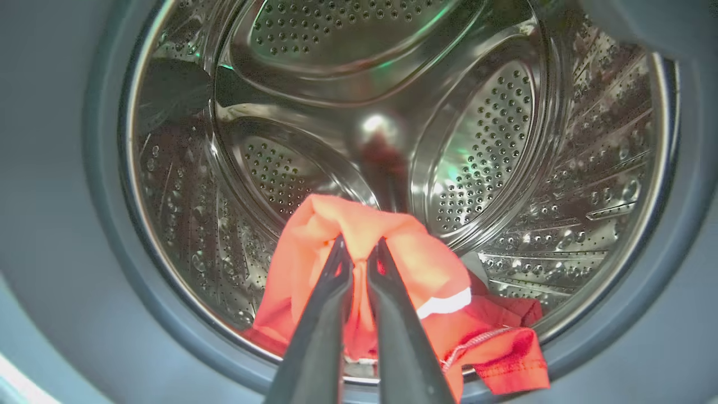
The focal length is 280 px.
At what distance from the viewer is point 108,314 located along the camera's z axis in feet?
0.438

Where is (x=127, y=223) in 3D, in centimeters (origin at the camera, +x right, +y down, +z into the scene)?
(-13.1, 1.5, 15.1)

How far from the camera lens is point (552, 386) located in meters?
0.169

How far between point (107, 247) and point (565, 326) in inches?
11.15

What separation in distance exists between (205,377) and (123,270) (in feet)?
0.298

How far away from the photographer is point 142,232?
0.531 feet

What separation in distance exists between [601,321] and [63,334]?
0.283 metres

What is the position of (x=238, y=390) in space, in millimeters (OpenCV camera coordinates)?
(-86, 138, 190)

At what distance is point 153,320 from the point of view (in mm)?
163

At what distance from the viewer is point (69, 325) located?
11.2cm

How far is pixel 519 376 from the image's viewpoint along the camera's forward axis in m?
0.169

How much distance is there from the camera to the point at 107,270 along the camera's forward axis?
13.7 cm

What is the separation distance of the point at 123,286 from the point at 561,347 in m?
0.272

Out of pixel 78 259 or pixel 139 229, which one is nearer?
pixel 78 259

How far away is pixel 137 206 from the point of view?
0.155m

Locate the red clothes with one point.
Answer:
(415, 269)

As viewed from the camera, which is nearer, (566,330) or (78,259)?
(78,259)
